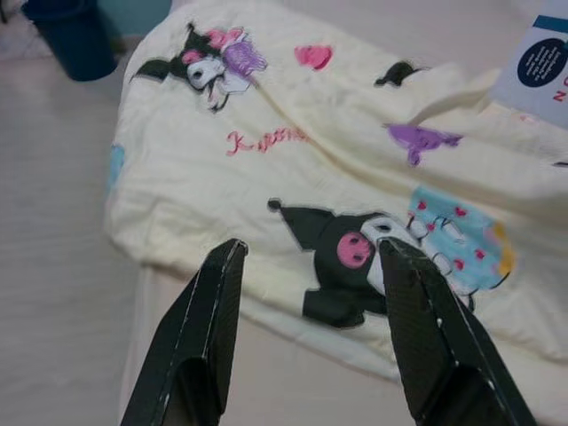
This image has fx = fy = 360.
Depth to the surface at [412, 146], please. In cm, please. About 49.1 cm
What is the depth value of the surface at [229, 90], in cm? About 59.9 cm
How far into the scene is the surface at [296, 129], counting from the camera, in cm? About 54.9 cm
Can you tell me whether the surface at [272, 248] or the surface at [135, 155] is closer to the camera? The surface at [272, 248]
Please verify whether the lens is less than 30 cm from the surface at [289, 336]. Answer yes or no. No
